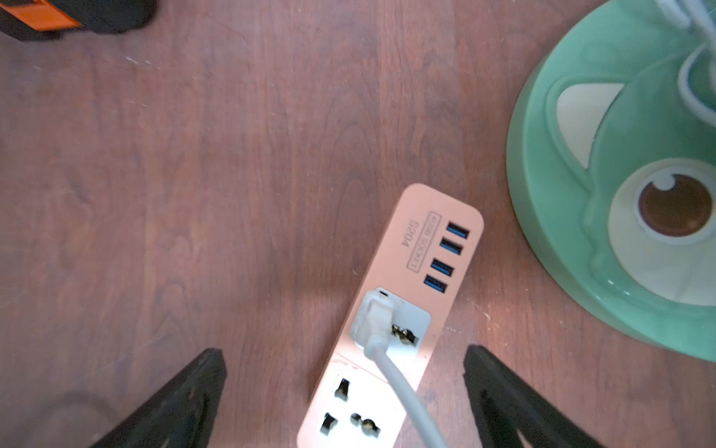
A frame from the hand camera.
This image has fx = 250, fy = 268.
To line the gripper up with the power strip at (423, 248), it needs to move 0.041 m right.
The desk fan at (620, 193) sits 0.174 m from the gripper's fingertips.
In this image, the depth of the power strip at (423, 248) is roughly 0.139 m.
For the fingers to point right at the power strip at (423, 248), the wrist-cam view says move up.
